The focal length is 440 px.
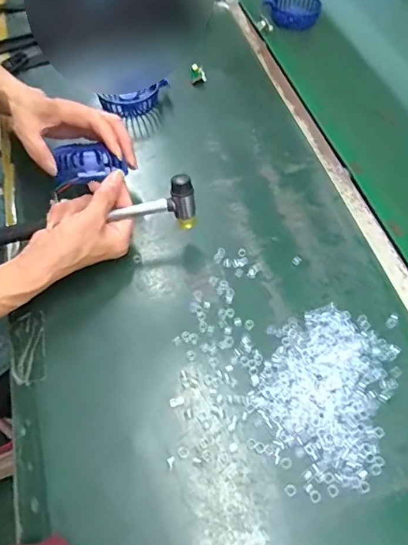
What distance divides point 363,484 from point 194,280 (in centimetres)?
25.7

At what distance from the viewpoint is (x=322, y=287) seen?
50.0 cm

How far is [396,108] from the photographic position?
880mm

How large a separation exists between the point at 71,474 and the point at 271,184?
404mm

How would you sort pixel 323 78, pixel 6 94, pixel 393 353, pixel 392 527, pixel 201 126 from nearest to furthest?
pixel 392 527 → pixel 393 353 → pixel 6 94 → pixel 201 126 → pixel 323 78

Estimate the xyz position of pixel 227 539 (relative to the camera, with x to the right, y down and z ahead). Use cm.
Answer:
(1.9, 22.0, 37.1)

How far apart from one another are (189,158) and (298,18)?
1.361 ft

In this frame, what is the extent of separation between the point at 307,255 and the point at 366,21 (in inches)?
31.11

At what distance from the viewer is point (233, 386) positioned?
0.437 meters

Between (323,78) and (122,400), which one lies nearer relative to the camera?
(122,400)

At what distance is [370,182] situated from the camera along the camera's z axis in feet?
3.159

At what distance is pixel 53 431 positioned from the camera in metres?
0.413

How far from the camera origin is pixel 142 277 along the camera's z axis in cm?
50.3

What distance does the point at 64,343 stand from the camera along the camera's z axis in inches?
18.06

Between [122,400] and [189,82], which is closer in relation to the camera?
[122,400]

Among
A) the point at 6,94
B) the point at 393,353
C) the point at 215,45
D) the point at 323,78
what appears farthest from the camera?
the point at 323,78

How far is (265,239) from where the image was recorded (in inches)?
21.00

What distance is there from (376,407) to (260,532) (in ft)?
0.508

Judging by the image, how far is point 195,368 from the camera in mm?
448

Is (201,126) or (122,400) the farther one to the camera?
(201,126)

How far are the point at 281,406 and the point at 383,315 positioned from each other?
15.5 centimetres

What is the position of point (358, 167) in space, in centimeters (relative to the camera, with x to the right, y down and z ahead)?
(33.4, -22.8, 95.6)

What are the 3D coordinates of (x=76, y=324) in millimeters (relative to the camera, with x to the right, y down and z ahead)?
(-135, 55, 471)
